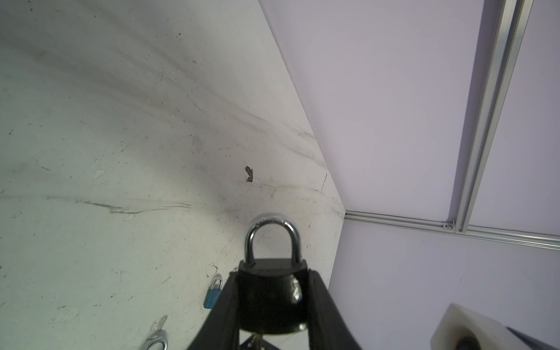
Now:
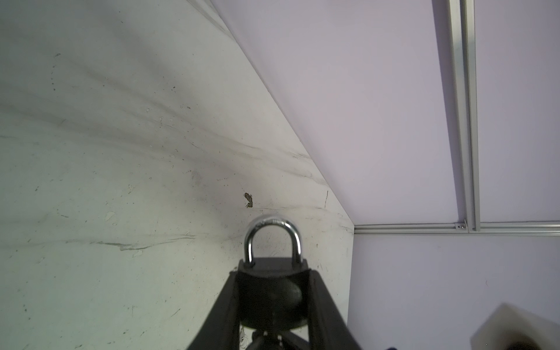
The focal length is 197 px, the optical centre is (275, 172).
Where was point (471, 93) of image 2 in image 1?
[500, 95]
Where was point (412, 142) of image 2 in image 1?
[423, 137]
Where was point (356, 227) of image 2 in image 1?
[347, 212]
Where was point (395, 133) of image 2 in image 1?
[408, 125]
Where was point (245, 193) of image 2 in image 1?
[246, 167]
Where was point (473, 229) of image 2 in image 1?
[460, 230]
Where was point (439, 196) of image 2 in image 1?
[435, 195]
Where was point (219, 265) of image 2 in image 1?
[213, 237]
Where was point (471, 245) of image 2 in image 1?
[454, 245]
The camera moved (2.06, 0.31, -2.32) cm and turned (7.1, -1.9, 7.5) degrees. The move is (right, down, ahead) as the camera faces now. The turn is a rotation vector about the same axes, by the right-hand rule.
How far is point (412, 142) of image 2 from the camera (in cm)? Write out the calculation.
Same point in image 1: (423, 137)
Lens distortion: small
Without the rotation = (423, 137) rotated by (-7.1, 1.9, -7.5) degrees = (426, 142)
Shift in x = 426 − 412 = 14 px
Pixels from centre = 426 − 275 = 151 px
Depth = (focal length × move right − pixels from centre × move ahead) ÷ shift = (197 × 2.06 − 151 × (-2.32)) ÷ 14 = (405.82 − (-350.32)) ÷ 14 = 756.14 ÷ 14 = 54.0 cm
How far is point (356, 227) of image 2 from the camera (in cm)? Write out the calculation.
Same point in image 1: (347, 212)
Lens distortion: small
Without the rotation = (347, 212) rotated by (-7.1, 1.9, -7.5) degrees = (363, 228)
Shift in x = 363 − 356 = 7 px, too small to triangulate
Estimated depth ≈ 89.6 cm
